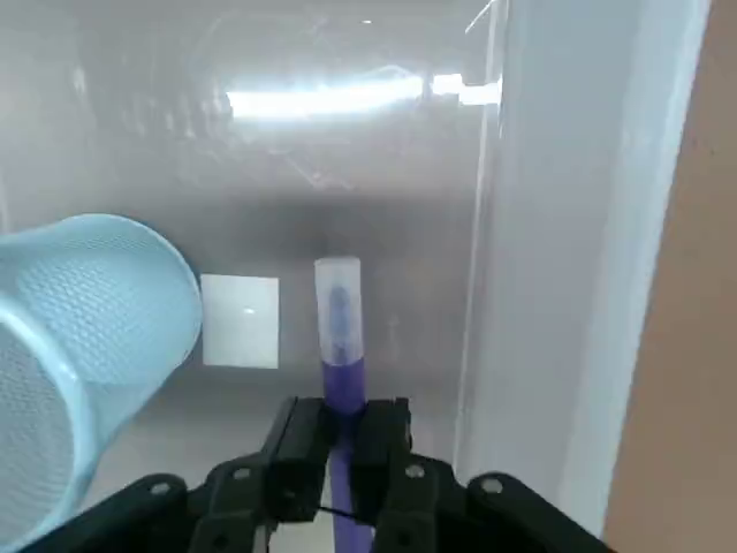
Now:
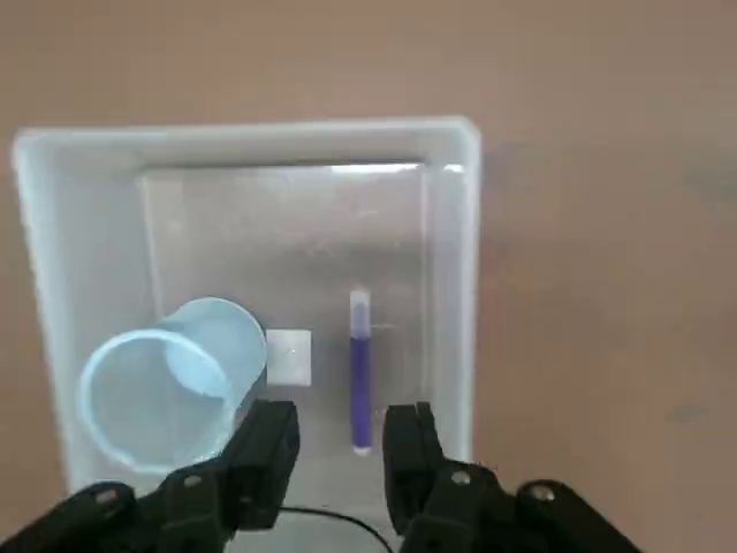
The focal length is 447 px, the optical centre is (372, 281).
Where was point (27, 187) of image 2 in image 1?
out of view
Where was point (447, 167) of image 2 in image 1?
out of view
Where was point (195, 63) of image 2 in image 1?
out of view
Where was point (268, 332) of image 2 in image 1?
[206, 279]
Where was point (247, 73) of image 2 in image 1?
out of view
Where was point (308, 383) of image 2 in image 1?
[273, 364]
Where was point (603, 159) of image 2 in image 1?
out of view
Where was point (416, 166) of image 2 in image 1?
out of view
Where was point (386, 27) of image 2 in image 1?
out of view
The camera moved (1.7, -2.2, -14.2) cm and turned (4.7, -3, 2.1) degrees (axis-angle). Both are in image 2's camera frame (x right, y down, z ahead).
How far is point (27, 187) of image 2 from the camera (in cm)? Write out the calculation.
In image 1: out of view, so can't triangulate
Depth by eye ≈ 23.1 cm
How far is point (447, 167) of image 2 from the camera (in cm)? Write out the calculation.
In image 1: out of view, so can't triangulate
Depth by eye ≈ 28.5 cm
